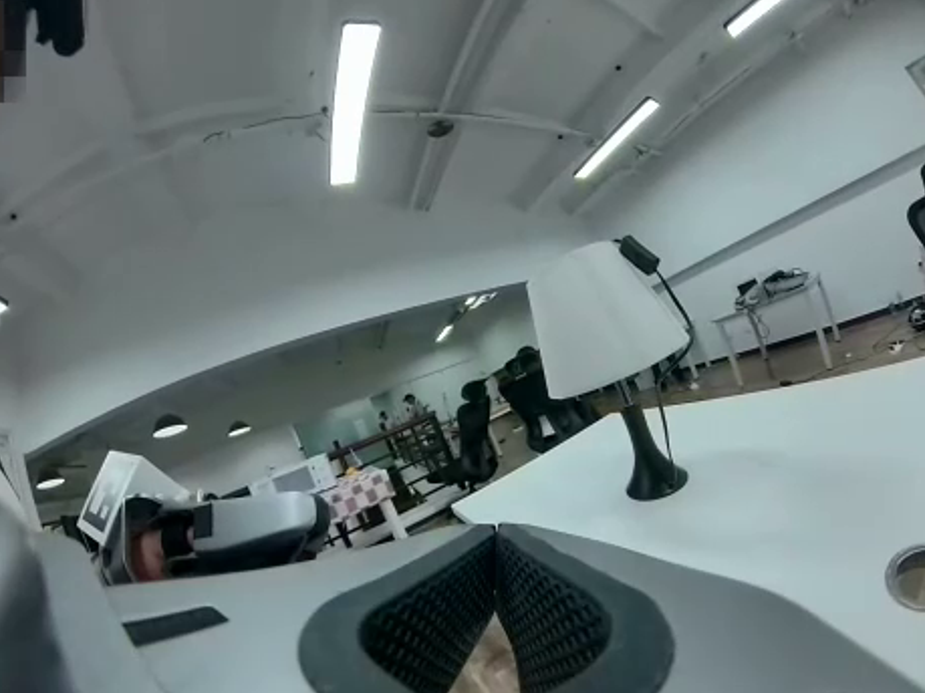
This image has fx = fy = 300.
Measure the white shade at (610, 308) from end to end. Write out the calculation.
Actual size: about 16.7 cm
Endpoints: (538, 345), (651, 288)
Size in the image = sqrt((651 - 538)^2 + (345 - 288)^2) = 127 px
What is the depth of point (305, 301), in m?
2.817
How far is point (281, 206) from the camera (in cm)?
256.9
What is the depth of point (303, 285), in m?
2.821
